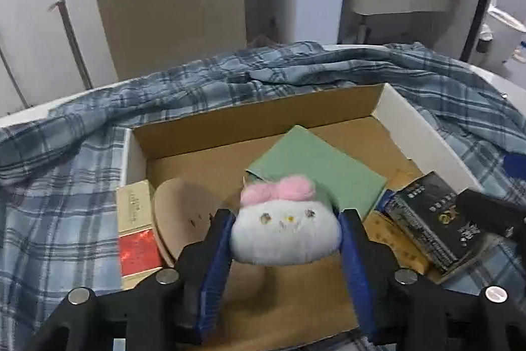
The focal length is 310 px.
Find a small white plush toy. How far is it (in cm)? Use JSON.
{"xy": [284, 234], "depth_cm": 10.8}
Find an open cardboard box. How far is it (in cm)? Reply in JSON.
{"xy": [258, 118], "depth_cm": 26.4}
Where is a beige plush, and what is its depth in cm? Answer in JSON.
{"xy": [181, 213], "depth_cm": 14.5}
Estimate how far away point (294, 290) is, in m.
0.180
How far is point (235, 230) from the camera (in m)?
0.109
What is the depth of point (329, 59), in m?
0.349
